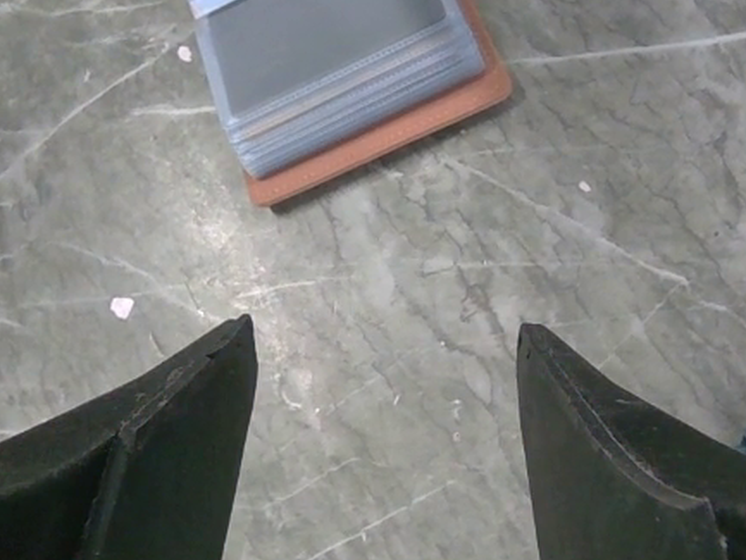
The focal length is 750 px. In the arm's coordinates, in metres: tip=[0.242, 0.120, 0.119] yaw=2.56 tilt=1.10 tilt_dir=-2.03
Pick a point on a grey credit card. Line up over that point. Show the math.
Grey credit card: at (357, 0)
Spot straight below the gripper: (472, 372)
Offset right in the image ~ -0.036 m
Offset up in the image ~ 0.133 m
Image right, in the arm's axes = (cos(yaw), sin(yaw)) = (cos(2.56), sin(2.56)) = (-0.836, 0.549)
Image up, in the arm's axes = (-sin(yaw), cos(yaw)) = (-0.549, -0.836)
Move = offset right * image right + offset up * image up = -0.036 * (-0.836, 0.549) + 0.133 * (-0.549, -0.836) = (-0.043, -0.131) m
Goal = tip + move = (0.242, 0.120) + (-0.043, -0.131) = (0.199, -0.011) m
Length of the move = sqrt((-0.043)**2 + (-0.131)**2) = 0.138 m
Lined up to begin with (within 0.02 m)? 0.138 >= 0.02, so no
